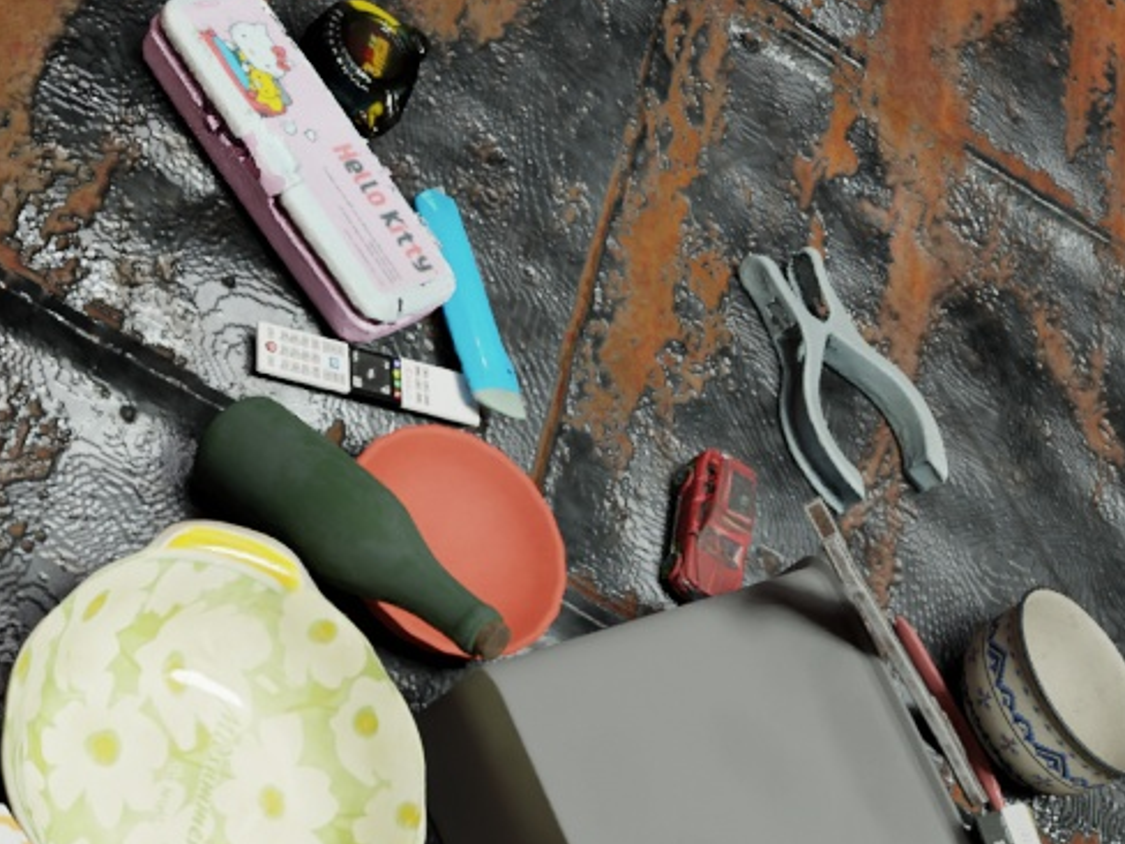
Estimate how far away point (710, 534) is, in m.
1.101
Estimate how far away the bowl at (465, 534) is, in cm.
101.7
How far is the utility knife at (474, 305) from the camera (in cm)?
110.4
